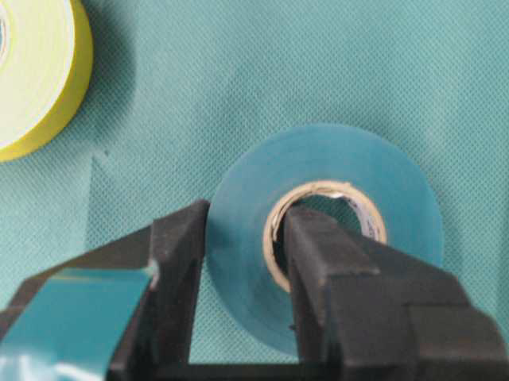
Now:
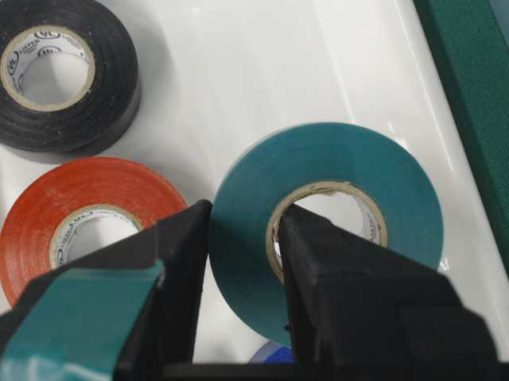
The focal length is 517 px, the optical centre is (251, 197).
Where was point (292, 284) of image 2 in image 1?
on the gripper
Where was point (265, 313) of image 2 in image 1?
moved
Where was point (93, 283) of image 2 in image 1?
on the gripper
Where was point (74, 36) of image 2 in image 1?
out of view
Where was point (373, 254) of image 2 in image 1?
on the gripper
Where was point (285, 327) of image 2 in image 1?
on the gripper
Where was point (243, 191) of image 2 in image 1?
moved
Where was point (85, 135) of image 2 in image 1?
out of view
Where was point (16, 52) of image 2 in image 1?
out of view
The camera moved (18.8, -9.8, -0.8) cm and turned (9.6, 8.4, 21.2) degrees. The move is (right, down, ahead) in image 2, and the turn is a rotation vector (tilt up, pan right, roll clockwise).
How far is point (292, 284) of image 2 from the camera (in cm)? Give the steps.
In image 1: it moves with the camera, so can't triangulate
Depth by eye ≈ 12.5 cm
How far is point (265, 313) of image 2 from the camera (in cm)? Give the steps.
In image 1: it moved, so can't triangulate
Depth by eye ≈ 15.3 cm
